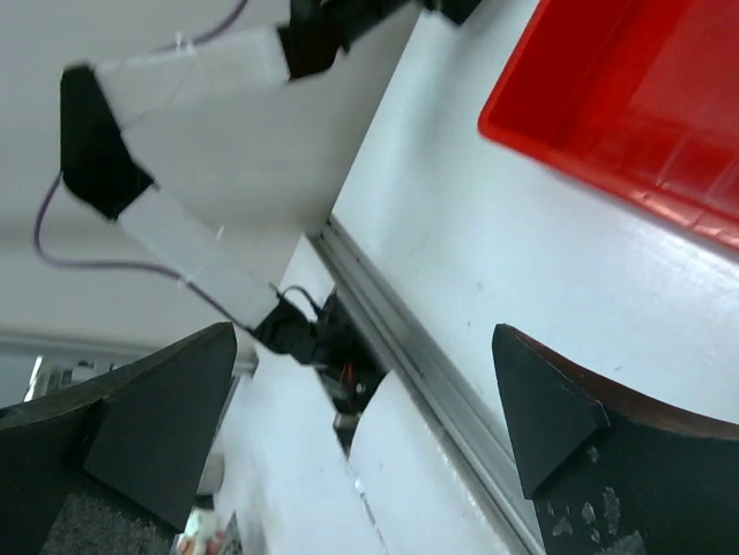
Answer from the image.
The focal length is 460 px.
Tell me the distance from the camera to the spot at (x=311, y=83). Report lengths in meters. -> I'd say 0.744 m.
Does the spot at (x=62, y=76) lie farther from the camera than the spot at (x=142, y=232)? -> No.
The spot at (x=613, y=483) is how far from the camera? Report lengths in meters. -> 0.072 m from the camera.
camera to the spot at (x=200, y=394) distance pls
Report lengths in meters. -> Around 0.120 m.
Looking at this photo, would you say the spot at (x=61, y=241) is nearer to the camera than the spot at (x=344, y=532)? -> No.
